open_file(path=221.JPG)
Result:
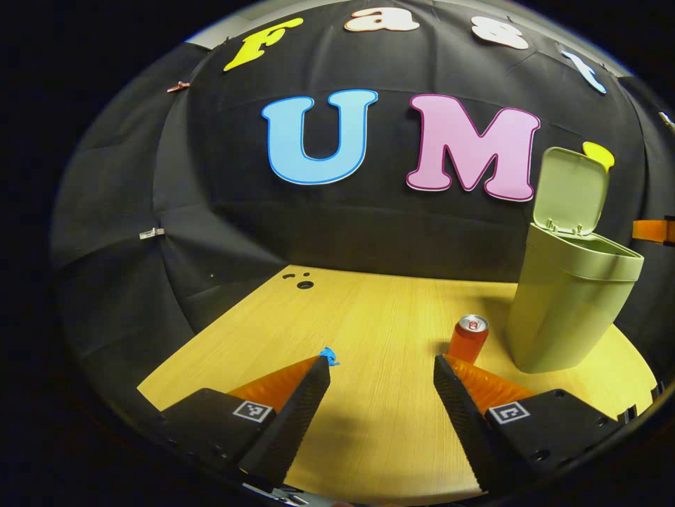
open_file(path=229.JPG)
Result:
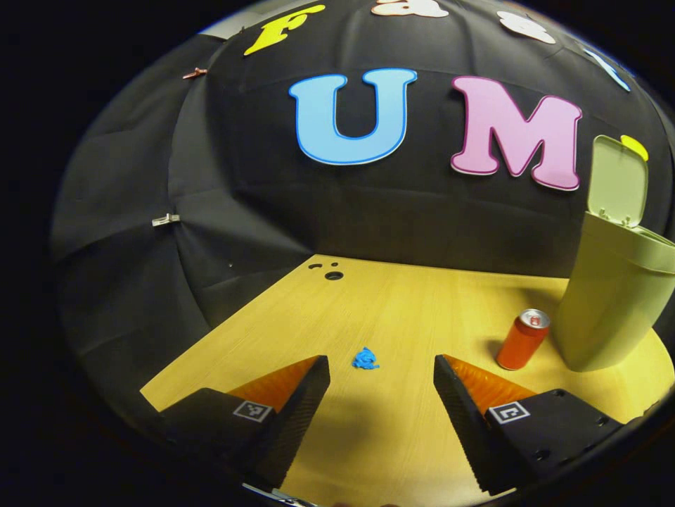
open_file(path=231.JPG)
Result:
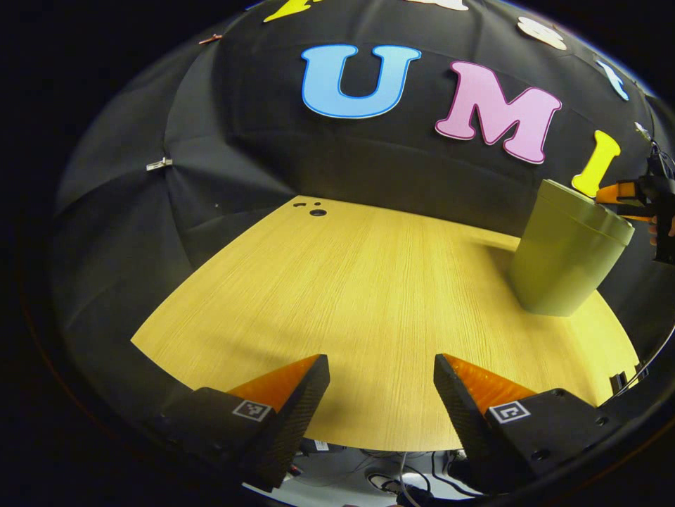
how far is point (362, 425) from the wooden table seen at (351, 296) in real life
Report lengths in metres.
Approximately 0.253 metres.

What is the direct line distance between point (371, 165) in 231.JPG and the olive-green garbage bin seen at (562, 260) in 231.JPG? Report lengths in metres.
My estimate is 0.579 metres.

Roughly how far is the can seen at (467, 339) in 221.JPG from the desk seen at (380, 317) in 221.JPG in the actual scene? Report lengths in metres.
About 0.244 metres, straight-line.

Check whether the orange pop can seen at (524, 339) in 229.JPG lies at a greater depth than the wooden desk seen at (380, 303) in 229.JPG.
Nope

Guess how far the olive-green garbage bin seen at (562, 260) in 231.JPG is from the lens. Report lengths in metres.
The depth is 0.245 metres.

